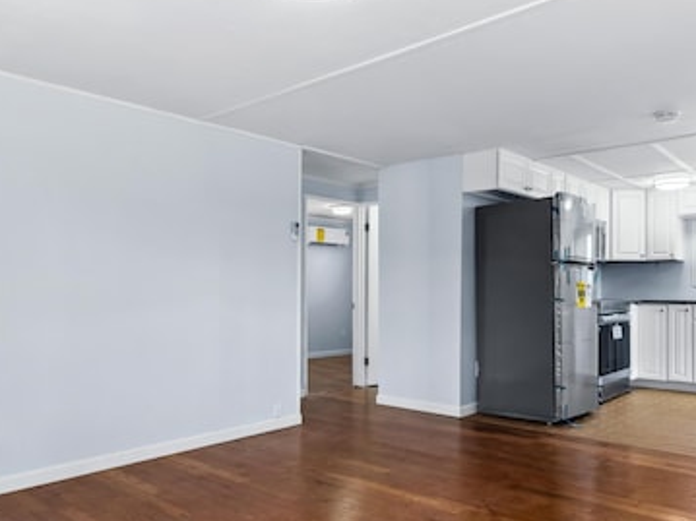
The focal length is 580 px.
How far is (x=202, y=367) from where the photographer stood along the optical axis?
437 centimetres

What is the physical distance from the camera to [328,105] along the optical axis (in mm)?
3917

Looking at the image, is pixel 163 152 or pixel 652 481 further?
pixel 163 152

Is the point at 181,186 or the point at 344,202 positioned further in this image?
the point at 344,202

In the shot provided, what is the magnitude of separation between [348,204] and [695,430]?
14.7ft

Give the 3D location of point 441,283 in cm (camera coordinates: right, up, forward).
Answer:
(87, -22, 527)

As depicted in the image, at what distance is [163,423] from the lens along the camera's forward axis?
4153mm

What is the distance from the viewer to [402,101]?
3.77 m

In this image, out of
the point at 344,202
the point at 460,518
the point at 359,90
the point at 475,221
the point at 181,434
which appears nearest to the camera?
the point at 460,518

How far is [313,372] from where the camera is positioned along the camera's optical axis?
7.95 metres

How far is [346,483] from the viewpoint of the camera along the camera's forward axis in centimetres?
338

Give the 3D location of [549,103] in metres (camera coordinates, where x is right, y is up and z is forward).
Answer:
(1.32, 1.02, 3.68)

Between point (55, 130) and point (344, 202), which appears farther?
point (344, 202)

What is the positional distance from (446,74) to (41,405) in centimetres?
303

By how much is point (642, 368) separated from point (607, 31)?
4.94 m

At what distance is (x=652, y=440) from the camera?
4.06 meters

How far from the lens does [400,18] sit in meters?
2.62

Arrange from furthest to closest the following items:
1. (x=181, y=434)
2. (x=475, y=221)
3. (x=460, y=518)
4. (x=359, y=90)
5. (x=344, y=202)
1. (x=344, y=202)
2. (x=475, y=221)
3. (x=181, y=434)
4. (x=359, y=90)
5. (x=460, y=518)

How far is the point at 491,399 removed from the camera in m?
5.07

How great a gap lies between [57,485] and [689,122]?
4.73m

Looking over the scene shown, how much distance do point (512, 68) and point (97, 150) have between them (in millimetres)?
2614

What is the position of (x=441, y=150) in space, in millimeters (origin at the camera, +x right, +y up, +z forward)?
(831, 959, 5043)

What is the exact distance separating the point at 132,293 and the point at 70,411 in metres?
0.81
